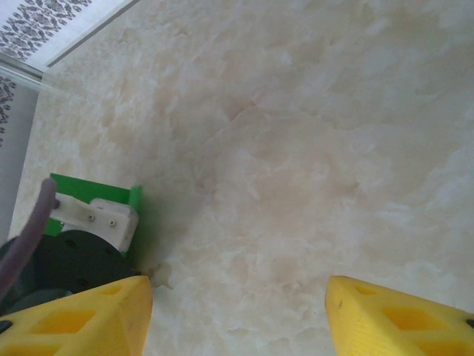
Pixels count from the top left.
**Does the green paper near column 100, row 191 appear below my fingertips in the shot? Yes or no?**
no

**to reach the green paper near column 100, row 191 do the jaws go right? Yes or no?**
no

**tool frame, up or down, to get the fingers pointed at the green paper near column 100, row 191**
down

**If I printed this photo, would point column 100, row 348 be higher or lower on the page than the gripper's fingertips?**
lower

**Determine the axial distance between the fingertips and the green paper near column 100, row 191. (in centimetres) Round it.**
about 21 cm

